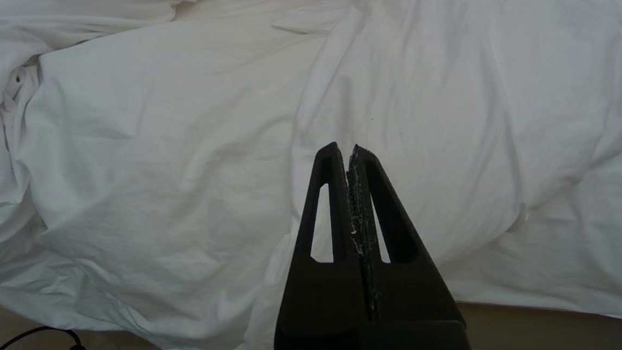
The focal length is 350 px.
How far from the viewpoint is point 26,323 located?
0.52 metres

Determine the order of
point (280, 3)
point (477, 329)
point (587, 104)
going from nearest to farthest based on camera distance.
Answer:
1. point (587, 104)
2. point (477, 329)
3. point (280, 3)

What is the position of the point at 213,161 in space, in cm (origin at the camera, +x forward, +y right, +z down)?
(40.6, -11.2, -1.6)

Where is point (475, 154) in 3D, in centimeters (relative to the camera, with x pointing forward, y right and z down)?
(33.5, 16.1, -2.0)

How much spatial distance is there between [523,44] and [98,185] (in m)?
0.51

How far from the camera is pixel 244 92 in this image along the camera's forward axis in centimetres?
42.8

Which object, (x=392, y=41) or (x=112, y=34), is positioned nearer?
(x=392, y=41)

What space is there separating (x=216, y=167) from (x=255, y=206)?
64 mm

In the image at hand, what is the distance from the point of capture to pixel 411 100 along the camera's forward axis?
1.173 feet

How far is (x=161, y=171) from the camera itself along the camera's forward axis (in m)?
0.41

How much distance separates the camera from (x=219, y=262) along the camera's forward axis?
418mm

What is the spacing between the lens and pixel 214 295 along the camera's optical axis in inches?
16.75

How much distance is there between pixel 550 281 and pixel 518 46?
12.17 inches

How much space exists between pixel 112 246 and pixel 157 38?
286 mm

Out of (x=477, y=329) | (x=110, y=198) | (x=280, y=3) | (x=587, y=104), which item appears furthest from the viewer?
(x=280, y=3)

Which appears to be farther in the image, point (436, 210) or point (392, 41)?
point (392, 41)

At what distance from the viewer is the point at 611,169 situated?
37.4 cm

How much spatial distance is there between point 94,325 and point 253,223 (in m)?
0.33

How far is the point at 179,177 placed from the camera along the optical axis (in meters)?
0.40

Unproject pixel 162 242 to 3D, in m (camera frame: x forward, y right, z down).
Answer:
(0.413, -0.174, 0.079)

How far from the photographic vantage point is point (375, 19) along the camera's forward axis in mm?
442

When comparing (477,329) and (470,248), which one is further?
(477,329)

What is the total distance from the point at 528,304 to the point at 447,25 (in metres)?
0.40
